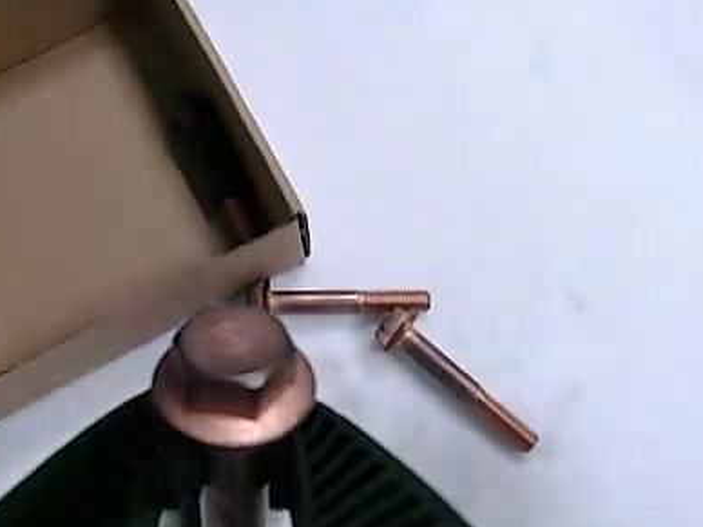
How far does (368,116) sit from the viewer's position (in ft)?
1.237

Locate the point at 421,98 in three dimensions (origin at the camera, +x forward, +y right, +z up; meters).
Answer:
(0.380, 0.031, 0.075)

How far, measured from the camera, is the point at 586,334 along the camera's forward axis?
34.5cm

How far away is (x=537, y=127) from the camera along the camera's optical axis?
0.375m

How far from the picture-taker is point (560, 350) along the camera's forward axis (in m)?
0.343

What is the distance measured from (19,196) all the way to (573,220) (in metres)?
0.245

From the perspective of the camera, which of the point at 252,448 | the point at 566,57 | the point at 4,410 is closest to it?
the point at 252,448

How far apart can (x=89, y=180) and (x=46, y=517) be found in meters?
0.287

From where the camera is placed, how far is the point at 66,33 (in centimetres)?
37.9

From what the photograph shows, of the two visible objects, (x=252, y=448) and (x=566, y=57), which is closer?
(x=252, y=448)

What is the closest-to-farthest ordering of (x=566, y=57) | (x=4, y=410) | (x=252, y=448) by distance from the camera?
(x=252, y=448)
(x=4, y=410)
(x=566, y=57)

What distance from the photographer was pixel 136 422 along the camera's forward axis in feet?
0.388

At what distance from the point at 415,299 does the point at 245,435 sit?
23.0 cm

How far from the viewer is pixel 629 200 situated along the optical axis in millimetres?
365

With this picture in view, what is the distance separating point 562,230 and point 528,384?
6.9 cm

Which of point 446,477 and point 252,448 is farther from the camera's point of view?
point 446,477

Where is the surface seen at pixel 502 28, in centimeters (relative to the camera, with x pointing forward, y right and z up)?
(39.2, 6.9, 10.9)

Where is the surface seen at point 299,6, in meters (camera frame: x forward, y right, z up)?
(0.395, -0.025, 0.123)

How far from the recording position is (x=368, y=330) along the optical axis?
0.345 meters

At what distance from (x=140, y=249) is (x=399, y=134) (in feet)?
0.416

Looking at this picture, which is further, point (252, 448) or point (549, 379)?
point (549, 379)

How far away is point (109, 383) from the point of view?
335 mm

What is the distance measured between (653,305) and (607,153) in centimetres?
7.0
